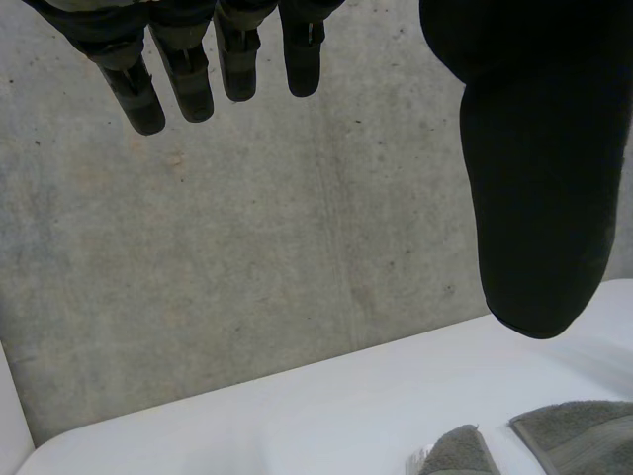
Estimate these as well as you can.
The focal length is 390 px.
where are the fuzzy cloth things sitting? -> They're on the white surface, at the bottom right of the view.
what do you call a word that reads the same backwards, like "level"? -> It's called a palindrome.
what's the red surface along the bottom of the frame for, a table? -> The surface along the bottom is white, not red, and it does look like a tabletop.
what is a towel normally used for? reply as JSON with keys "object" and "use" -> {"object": "towel", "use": "drying or wiping things"}
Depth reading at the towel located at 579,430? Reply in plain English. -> The towel located at 579,430 lies at roughly 403 millimeters from the camera.
